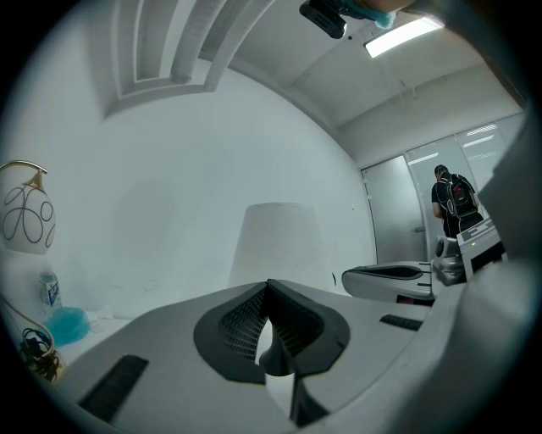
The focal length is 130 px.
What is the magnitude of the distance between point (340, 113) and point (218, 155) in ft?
7.834

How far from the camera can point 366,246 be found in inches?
59.53

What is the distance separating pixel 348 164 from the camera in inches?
64.17

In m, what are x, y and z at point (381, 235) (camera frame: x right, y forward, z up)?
(1.835, 1.740, -0.301)

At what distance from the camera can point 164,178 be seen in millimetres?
389

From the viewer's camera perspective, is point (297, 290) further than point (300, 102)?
No

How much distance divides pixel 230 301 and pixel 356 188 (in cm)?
207.8

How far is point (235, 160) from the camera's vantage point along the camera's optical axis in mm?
581

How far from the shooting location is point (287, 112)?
0.942 meters

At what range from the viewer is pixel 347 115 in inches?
67.40

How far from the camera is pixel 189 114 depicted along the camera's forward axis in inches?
18.14

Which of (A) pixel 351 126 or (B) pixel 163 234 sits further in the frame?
(A) pixel 351 126

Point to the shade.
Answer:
[276,243]

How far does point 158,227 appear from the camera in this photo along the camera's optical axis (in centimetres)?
36.0

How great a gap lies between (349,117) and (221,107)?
92.40 inches

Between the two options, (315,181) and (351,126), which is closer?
(315,181)

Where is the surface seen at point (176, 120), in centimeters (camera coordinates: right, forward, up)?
(-43.6, 42.4, 44.5)
